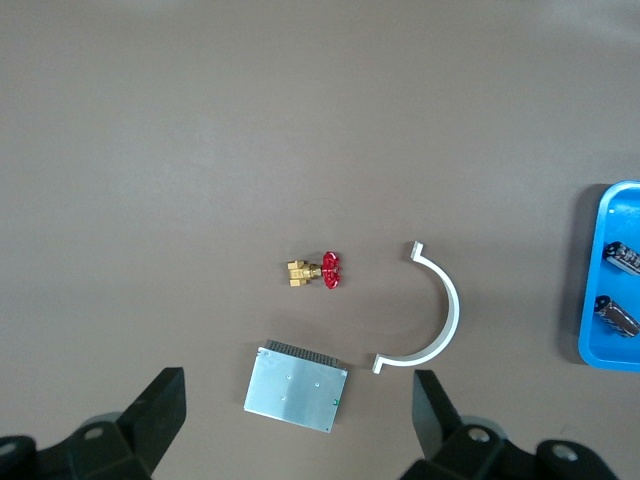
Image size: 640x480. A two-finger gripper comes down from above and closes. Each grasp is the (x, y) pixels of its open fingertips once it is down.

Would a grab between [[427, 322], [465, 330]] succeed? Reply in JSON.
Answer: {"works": true}

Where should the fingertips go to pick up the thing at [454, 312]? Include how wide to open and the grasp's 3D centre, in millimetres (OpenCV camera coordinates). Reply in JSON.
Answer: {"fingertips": [[438, 318], [458, 325]], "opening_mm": 32, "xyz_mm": [183, 114, 564]}

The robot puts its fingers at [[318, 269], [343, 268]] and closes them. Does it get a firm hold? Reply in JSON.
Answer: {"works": true}

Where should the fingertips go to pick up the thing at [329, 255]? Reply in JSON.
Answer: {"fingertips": [[315, 269], [344, 266]]}

